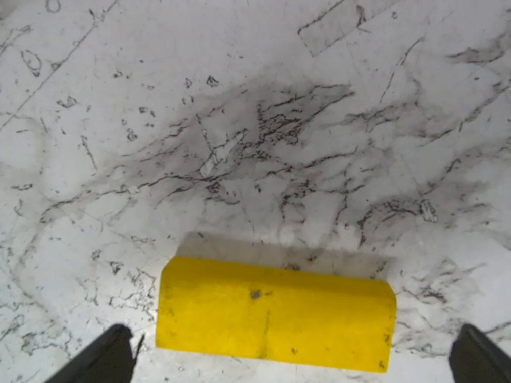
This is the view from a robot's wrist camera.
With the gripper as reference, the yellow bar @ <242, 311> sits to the left.
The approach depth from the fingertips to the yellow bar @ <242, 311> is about 2.9 centimetres.
